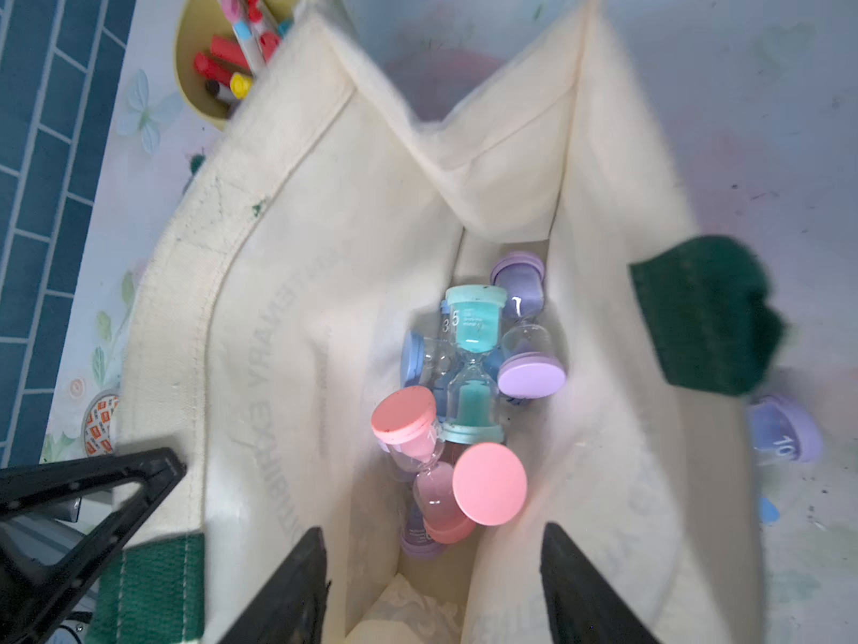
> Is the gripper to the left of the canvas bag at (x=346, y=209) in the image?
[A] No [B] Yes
[A] No
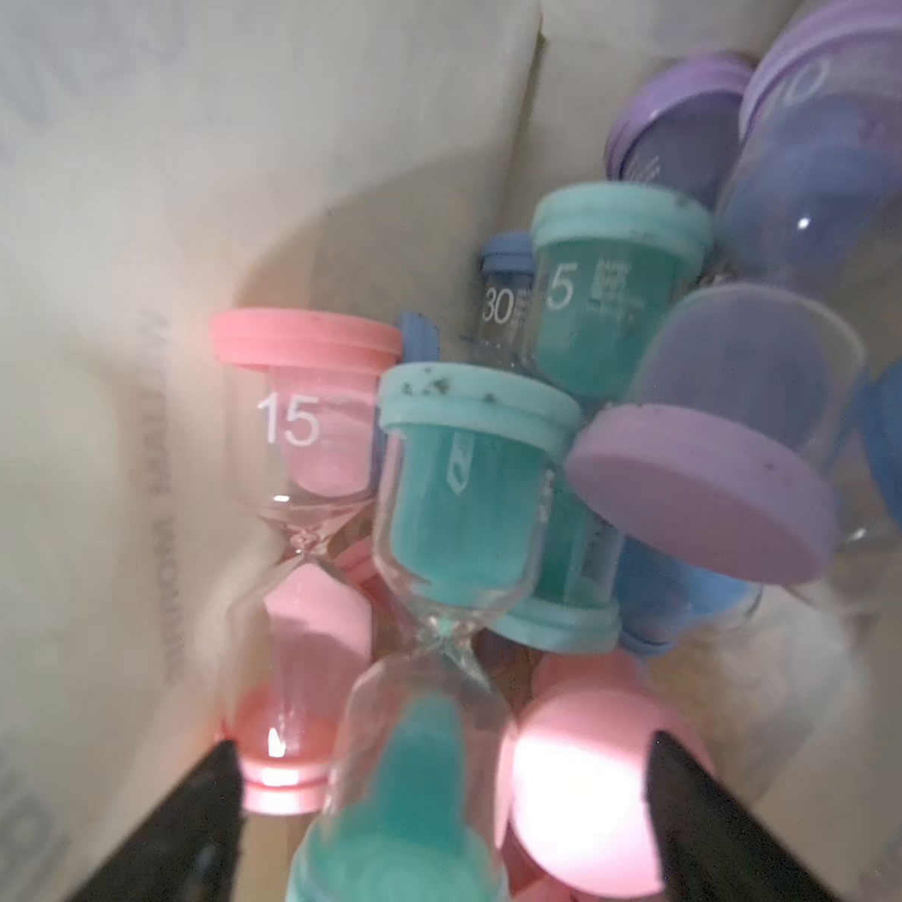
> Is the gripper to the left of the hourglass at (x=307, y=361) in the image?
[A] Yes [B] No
[B] No
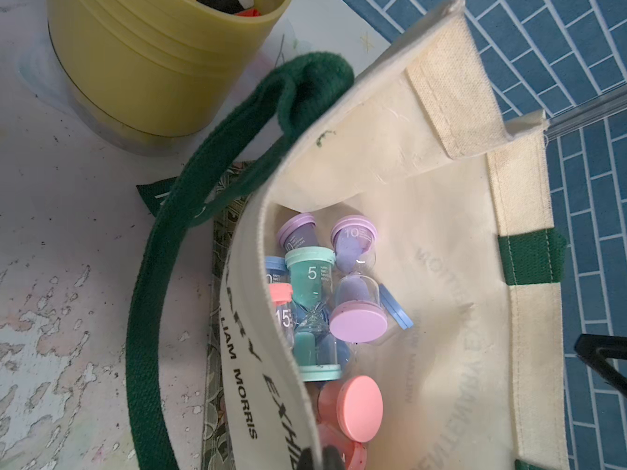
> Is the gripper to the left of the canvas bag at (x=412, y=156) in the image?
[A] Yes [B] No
[A] Yes
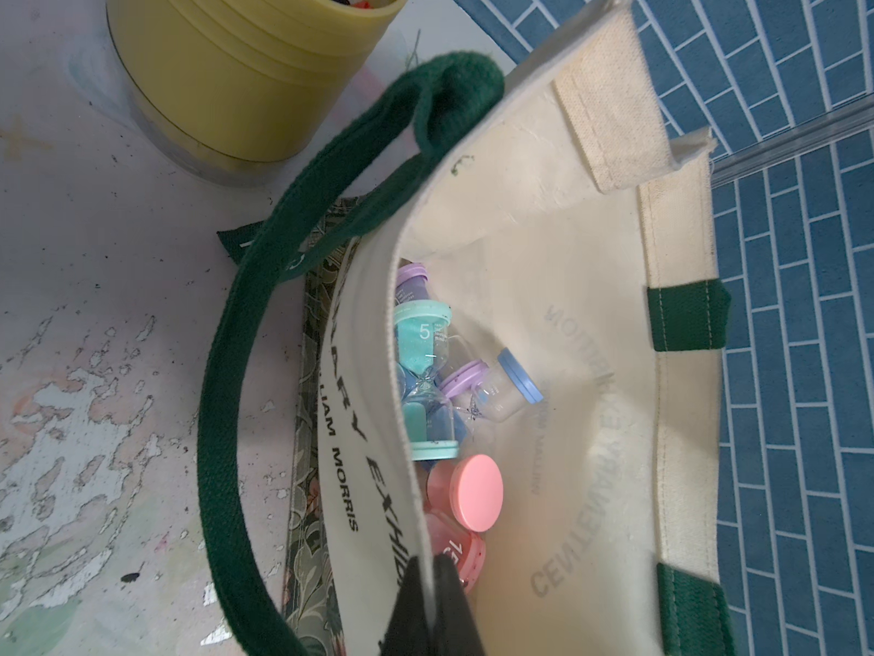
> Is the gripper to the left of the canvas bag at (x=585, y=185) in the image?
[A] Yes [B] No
[A] Yes
